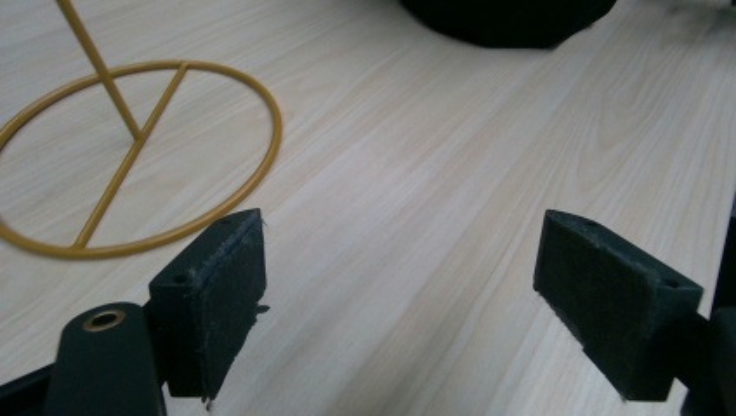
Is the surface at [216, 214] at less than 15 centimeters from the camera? Nope
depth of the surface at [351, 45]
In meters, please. 0.294 meters
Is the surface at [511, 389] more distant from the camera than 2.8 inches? Yep
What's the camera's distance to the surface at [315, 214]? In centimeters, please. 19.3 centimeters
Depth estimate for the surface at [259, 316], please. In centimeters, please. 15.9 centimeters
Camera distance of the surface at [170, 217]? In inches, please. 7.5 inches
